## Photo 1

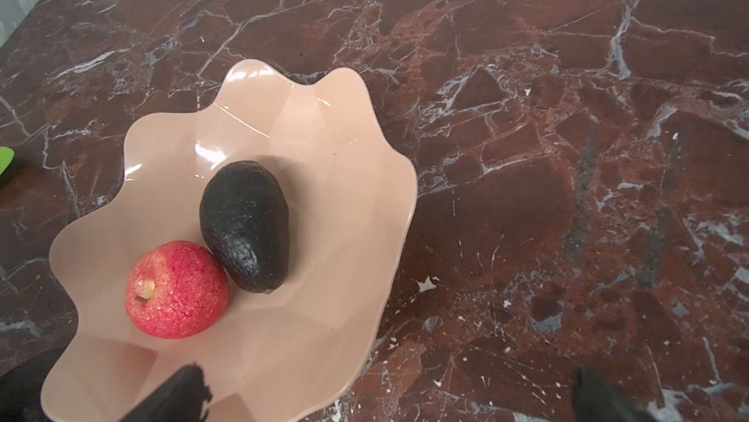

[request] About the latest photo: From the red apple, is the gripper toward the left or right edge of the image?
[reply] right
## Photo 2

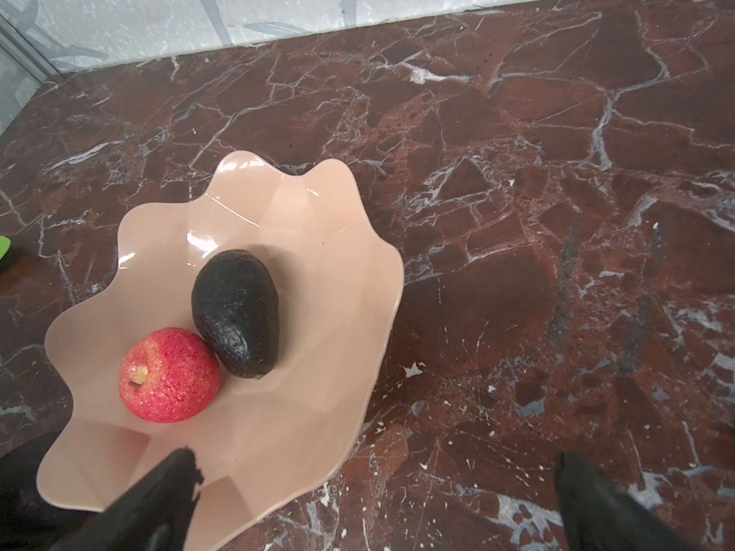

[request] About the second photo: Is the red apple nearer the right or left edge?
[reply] left
